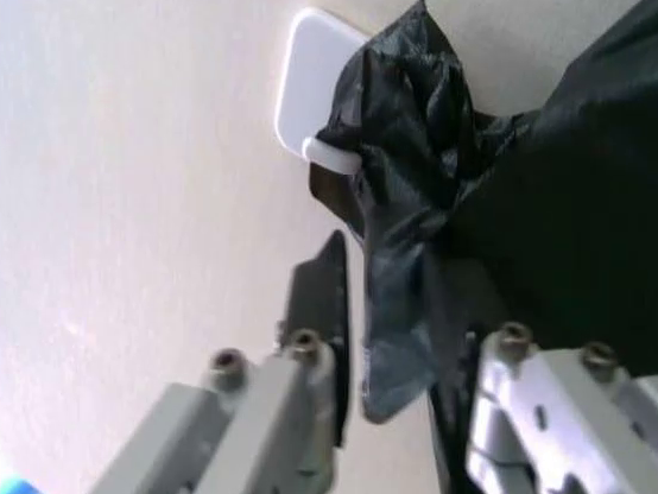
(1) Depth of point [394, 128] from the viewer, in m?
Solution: 0.130 metres
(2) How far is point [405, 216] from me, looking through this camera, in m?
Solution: 0.130 metres
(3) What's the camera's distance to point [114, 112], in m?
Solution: 0.235 metres
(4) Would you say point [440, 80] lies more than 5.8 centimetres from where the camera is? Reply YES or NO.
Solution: YES
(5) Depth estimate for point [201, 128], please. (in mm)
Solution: 218 millimetres
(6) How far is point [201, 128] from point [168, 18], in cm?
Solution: 4.4 centimetres
